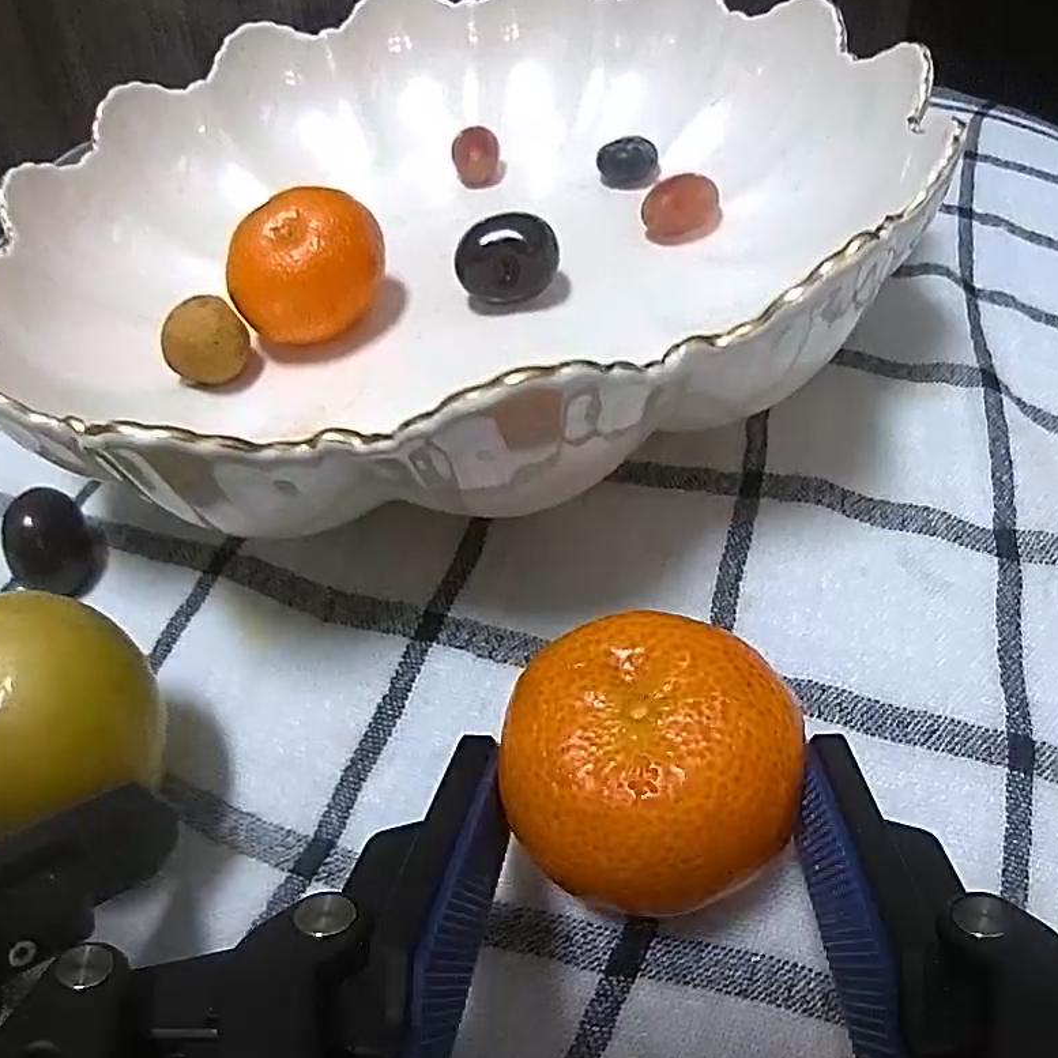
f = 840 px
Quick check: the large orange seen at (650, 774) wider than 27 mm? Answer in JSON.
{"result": true}
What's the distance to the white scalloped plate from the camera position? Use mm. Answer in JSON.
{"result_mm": 112}
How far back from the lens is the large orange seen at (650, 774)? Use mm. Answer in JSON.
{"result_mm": 101}
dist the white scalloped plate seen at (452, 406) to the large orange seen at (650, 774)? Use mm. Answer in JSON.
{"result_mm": 55}
